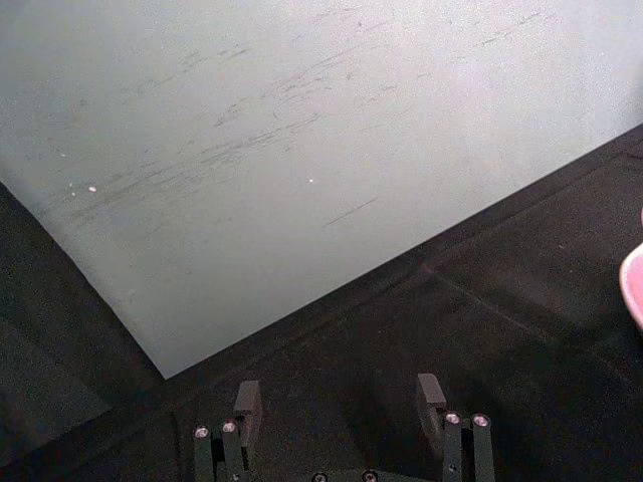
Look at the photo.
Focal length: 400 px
Of the surface at <331, 177> and the surface at <141, 185>, the one in front from the camera's view is the surface at <141, 185>.
The surface at <355, 297> is at a depth of 0.41 m.
Comparing the surface at <169, 81> with the surface at <435, 445>, the nearer to the camera is the surface at <435, 445>.
Looking at the surface at <259, 196> and the surface at <104, 55>, the one further back is the surface at <259, 196>.
Taking depth into account, the surface at <141, 185> and the surface at <435, 445> are 0.59 m apart.
